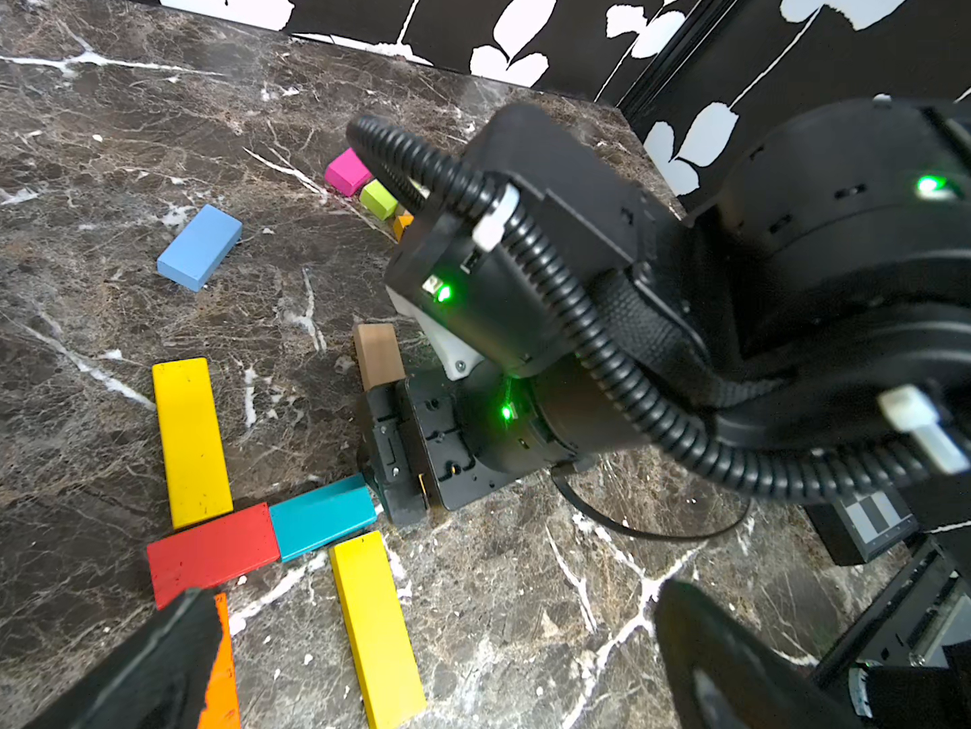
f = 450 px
[request] I'm about to grab the building block. How wide is it?
Options: 1.2 inches | 1.9 inches
[reply] 1.2 inches
[request] i need the depth for the orange block
Options: 4.6 inches | 27.5 inches | 8.4 inches | 15.2 inches
[reply] 8.4 inches
[request] Not the pixel distance, the real one: how far is the orange block at (223, 710) from the building block at (230, 547)?
Options: 2.6 inches | 0.6 inches | 0.3 inches | 1.3 inches
[reply] 2.6 inches
